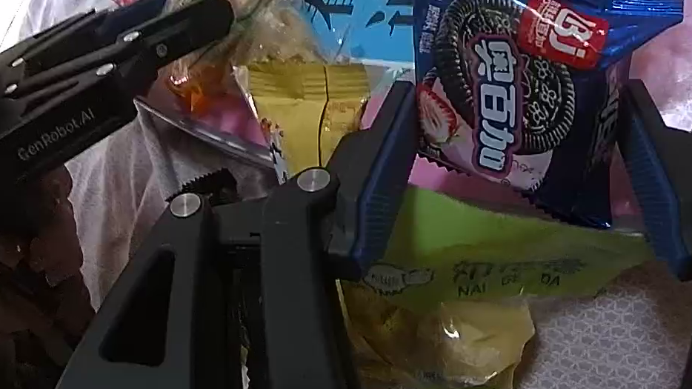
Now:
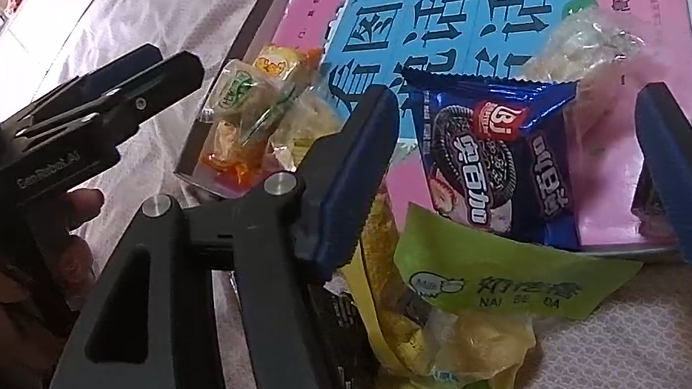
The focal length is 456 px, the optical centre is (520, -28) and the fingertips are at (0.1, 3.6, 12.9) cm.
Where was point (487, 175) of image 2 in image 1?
[520, 106]
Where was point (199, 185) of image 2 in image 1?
[154, 111]
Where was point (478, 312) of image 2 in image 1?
[460, 302]
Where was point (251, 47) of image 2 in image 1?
out of view
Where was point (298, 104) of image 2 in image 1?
[264, 15]
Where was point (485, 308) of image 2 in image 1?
[467, 297]
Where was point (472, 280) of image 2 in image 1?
[442, 268]
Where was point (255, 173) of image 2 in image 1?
[217, 102]
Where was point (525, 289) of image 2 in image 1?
[514, 269]
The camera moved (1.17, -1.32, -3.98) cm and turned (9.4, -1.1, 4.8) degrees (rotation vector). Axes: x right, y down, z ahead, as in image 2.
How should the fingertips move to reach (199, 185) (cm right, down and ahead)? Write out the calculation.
Same point in image 1: (154, 111)
Lens distortion: too large to triangulate
Estimated depth ≈ 18.8 cm
Right of the camera ≈ -18.0 cm
Down from the camera ≈ 12.0 cm
Offset = (right, down, depth) - fingertips = (-18.0, 12.0, 18.8) - (0.1, 3.6, 12.9) = (-18.1, 8.4, 5.9) cm
Between the fingers? no
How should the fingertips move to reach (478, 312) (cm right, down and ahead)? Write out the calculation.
Same point in image 1: (460, 302)
Lens distortion: too large to triangulate
Estimated depth ≈ 12.3 cm
Right of the camera ≈ -1.4 cm
Down from the camera ≈ 11.5 cm
Offset = (right, down, depth) - fingertips = (-1.4, 11.5, 12.3) - (0.1, 3.6, 12.9) = (-1.5, 7.9, -0.6) cm
Between the fingers? no
